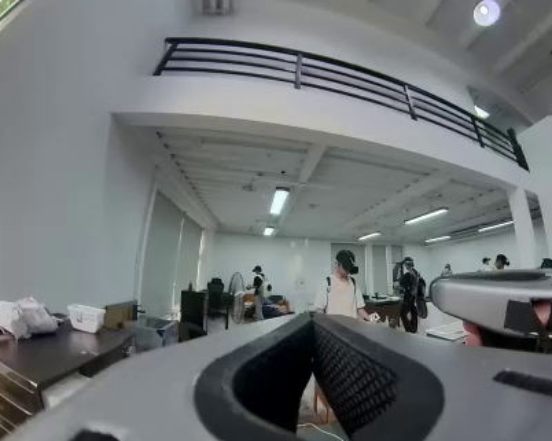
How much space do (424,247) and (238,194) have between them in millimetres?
6017

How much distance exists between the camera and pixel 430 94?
7.284 ft

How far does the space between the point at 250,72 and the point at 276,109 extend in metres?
0.734

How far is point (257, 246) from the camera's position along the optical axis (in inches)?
244.80

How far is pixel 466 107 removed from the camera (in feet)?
7.950

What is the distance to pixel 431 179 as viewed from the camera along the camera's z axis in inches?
100.08

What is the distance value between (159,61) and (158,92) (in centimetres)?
87.0

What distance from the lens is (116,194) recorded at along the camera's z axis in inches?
72.49

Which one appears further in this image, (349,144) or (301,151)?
(301,151)

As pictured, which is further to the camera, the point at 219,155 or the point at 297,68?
the point at 219,155

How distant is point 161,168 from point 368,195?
10.989 ft

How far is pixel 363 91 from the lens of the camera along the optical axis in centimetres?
204.4

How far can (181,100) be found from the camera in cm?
159.0

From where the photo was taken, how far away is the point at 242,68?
1.954 meters

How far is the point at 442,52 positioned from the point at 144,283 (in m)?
6.268

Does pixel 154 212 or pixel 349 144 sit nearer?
pixel 349 144

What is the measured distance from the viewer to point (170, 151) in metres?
2.638

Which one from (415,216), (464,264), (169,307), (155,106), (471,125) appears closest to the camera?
(155,106)

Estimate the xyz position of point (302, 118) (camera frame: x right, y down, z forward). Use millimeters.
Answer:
(215, -881, 1660)

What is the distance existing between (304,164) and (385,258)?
4.963m

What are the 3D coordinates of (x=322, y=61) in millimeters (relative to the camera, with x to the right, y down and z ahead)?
(502, -1942, 2075)

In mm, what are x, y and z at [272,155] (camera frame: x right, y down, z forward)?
(-55, -822, 2573)

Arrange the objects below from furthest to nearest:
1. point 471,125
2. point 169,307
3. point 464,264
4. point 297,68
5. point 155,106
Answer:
point 464,264
point 169,307
point 471,125
point 297,68
point 155,106
